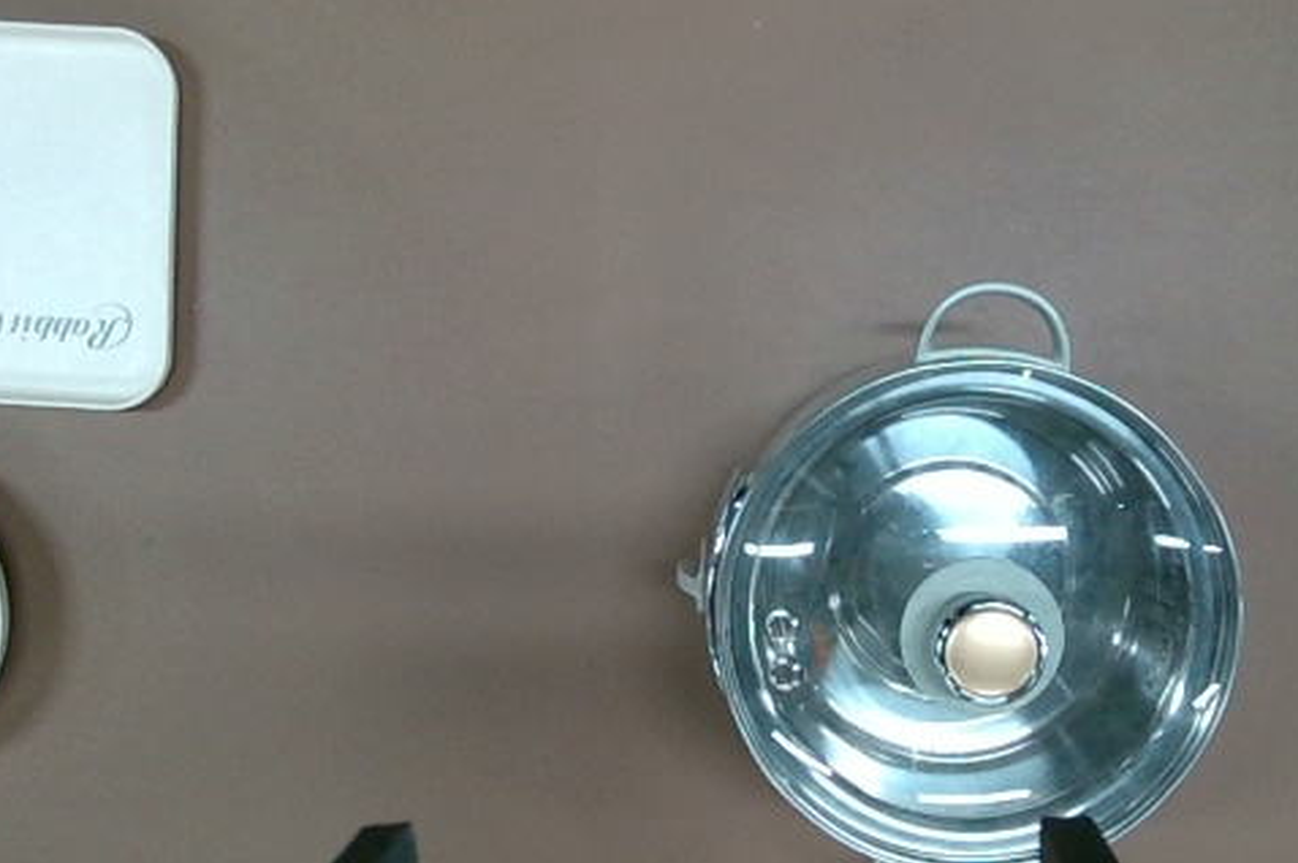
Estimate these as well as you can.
### What does the pot measure across?
24.0 centimetres

### The pot or the tray, which one's closer?
the pot

